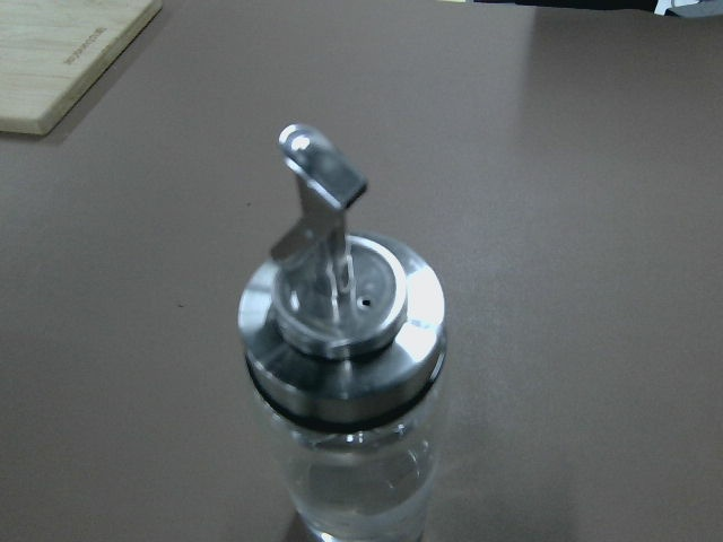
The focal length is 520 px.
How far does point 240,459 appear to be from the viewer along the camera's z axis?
0.27 meters

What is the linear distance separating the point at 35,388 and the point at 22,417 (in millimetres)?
17

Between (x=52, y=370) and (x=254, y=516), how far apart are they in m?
0.15

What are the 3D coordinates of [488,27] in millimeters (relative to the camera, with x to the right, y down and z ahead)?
(128, -247, 532)

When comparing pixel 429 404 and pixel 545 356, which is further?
pixel 545 356

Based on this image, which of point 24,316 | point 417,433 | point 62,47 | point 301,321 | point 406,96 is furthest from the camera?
point 62,47

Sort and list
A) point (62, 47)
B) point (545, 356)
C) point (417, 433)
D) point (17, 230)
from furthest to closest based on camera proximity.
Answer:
point (62, 47), point (17, 230), point (545, 356), point (417, 433)

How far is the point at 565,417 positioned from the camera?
0.28m

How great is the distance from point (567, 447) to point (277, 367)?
20.6 cm

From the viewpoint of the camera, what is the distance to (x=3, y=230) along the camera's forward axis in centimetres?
38.0

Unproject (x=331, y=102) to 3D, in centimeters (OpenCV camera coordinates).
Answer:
(-2.8, -14.8, 46.2)

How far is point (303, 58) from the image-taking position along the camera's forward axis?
51.0cm

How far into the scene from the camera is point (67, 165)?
424 millimetres

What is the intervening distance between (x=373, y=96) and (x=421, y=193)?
131mm

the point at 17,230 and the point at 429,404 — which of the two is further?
the point at 17,230

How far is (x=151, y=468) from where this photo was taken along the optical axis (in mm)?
267

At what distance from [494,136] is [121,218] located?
29.5 cm

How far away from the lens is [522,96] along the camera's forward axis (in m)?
0.46

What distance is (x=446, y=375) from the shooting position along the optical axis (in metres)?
0.29

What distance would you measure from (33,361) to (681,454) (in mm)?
361

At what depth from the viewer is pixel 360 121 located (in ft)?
1.46

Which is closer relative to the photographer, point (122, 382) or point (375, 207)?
point (122, 382)

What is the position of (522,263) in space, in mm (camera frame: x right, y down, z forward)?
(104, -4, 340)
